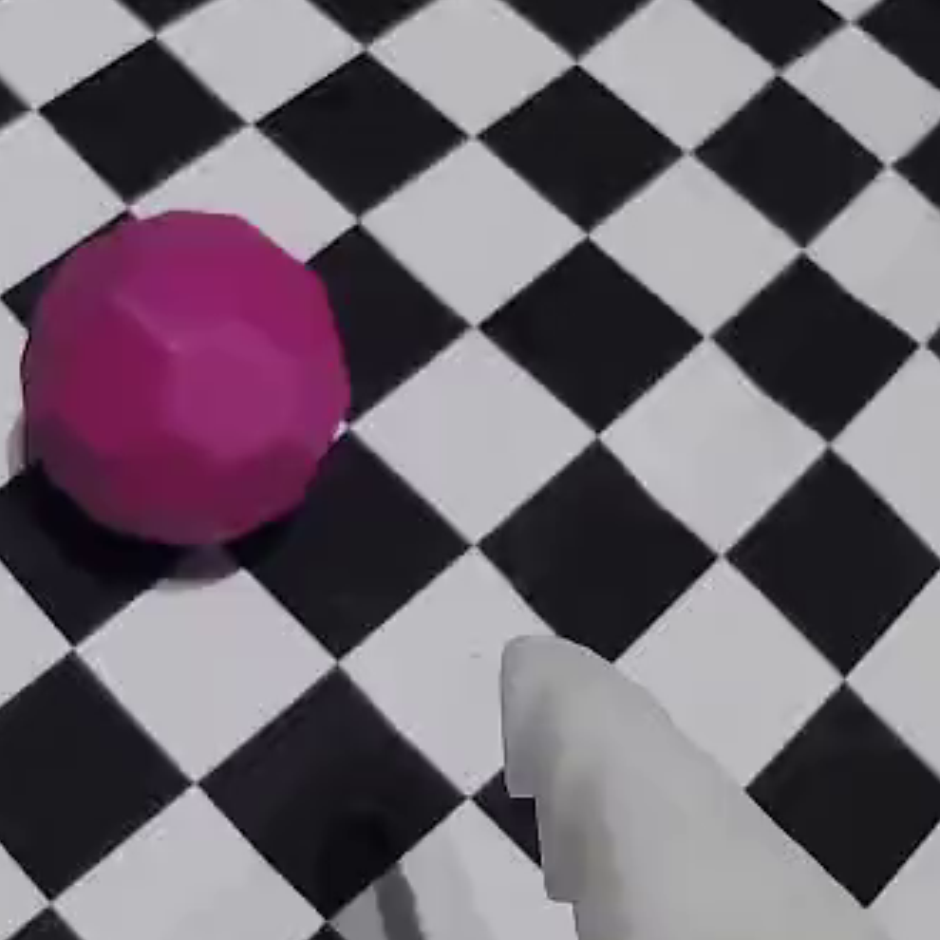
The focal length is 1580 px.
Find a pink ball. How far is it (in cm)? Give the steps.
Location: (186, 374)
Opposite edges: (186, 215), (186, 545)
Span in pixels = 545 − 215 = 330 px
Real span ≈ 3.3 cm
Depth = focal length × real span ÷ span in pixels = 1580 × 3.3 ÷ 330 = 15.8 cm
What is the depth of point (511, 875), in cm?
15.5
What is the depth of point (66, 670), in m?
0.162
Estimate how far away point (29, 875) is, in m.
0.151
